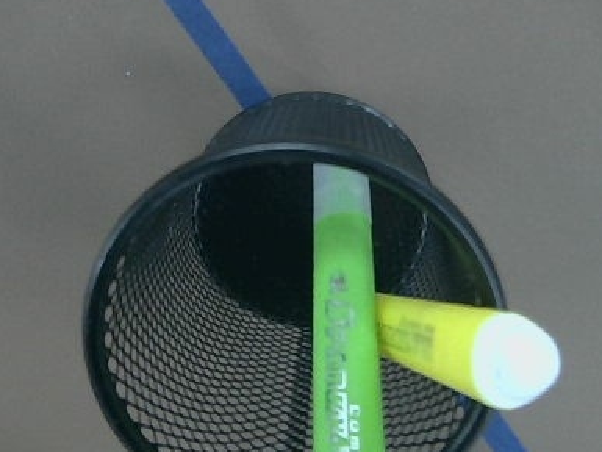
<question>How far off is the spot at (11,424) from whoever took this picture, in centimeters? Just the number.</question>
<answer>28.0</answer>
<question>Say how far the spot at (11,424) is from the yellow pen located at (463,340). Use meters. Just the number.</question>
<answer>0.216</answer>
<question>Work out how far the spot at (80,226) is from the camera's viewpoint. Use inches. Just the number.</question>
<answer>10.0</answer>
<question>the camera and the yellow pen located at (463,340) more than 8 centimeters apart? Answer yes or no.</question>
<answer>Yes</answer>
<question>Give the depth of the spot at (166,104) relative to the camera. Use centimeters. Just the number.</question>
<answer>23.8</answer>
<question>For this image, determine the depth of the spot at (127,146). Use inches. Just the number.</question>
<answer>9.6</answer>
